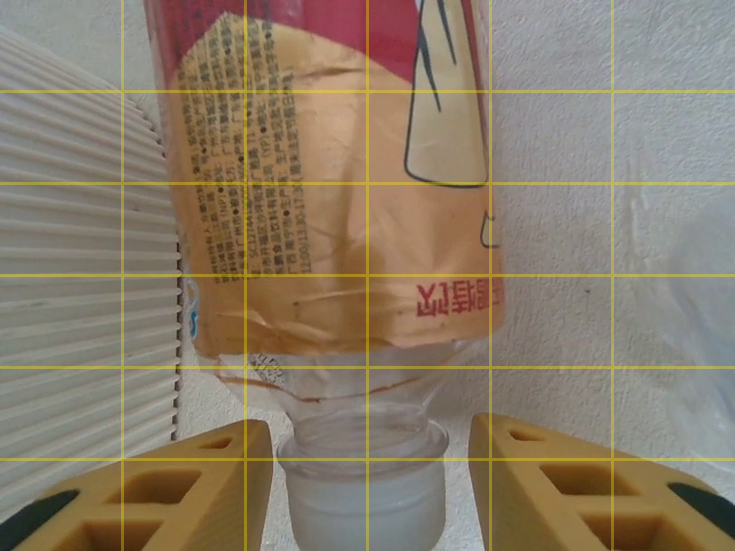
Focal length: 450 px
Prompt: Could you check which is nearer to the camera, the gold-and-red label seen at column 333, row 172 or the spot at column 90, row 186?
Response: gold-and-red label seen at column 333, row 172

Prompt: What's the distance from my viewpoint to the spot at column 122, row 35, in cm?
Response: 14.2

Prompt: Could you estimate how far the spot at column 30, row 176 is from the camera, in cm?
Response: 8.9

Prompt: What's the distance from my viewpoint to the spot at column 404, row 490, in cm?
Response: 7.6

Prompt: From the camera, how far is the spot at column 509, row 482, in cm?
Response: 6.9

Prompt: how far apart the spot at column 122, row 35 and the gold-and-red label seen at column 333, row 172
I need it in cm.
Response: 12.8

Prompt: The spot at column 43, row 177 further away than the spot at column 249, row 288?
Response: yes

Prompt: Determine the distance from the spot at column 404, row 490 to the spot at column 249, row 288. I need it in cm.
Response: 4.4

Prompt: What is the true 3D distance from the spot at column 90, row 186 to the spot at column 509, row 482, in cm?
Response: 10.7

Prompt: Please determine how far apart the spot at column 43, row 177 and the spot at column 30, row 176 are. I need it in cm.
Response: 0.3

